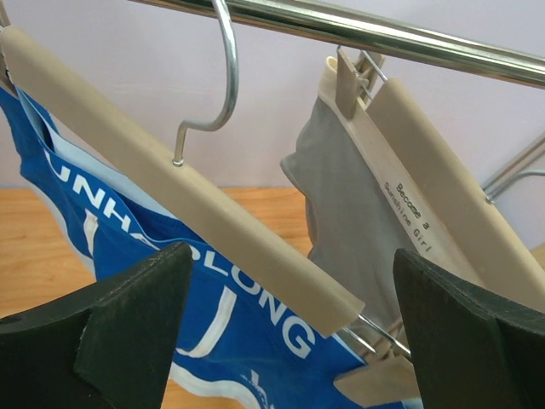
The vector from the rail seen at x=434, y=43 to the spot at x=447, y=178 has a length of 10 cm.
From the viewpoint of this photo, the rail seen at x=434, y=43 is 11 cm away.
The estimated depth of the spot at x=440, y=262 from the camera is 21 cm.
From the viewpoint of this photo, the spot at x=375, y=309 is 28 cm away.
